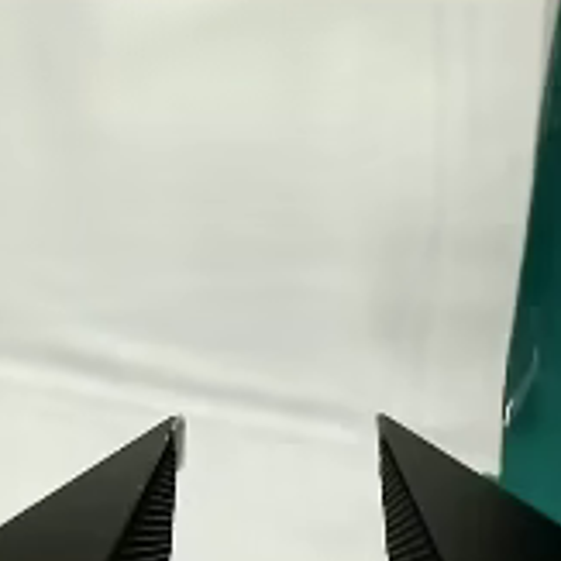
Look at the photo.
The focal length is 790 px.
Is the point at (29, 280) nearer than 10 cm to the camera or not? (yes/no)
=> No.
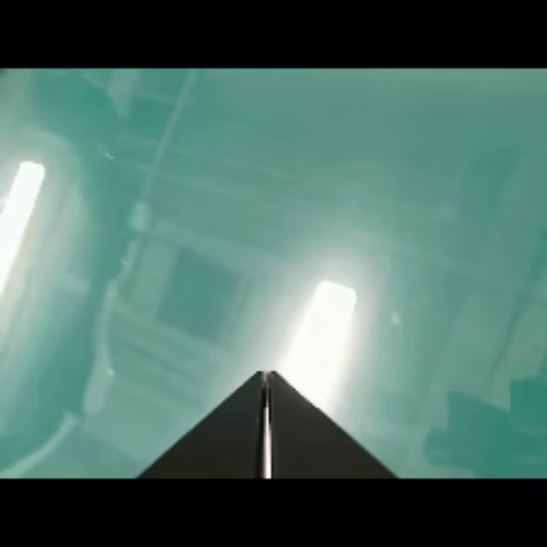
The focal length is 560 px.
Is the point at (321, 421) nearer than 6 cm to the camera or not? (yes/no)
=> No.
